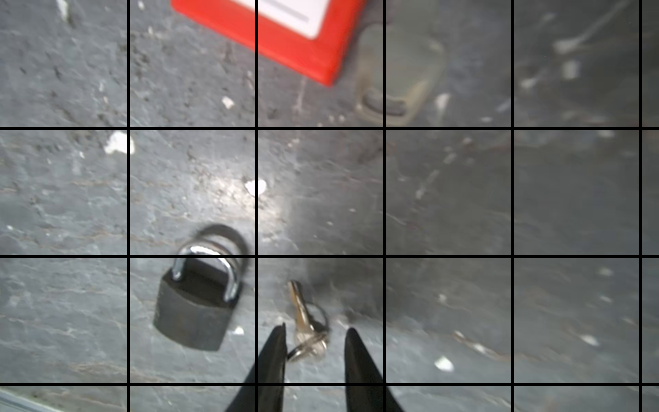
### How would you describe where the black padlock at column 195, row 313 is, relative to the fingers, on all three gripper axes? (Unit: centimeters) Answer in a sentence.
In the end effector's own frame, reaching the black padlock at column 195, row 313 takes a move of 5 centimeters left, 1 centimeter up and 1 centimeter forward.

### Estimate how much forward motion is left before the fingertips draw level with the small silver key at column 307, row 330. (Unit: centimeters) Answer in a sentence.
Depth-wise, along the approach, the small silver key at column 307, row 330 lies in front of the fingers by 1 centimeter.

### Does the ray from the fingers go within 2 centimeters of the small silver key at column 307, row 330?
yes

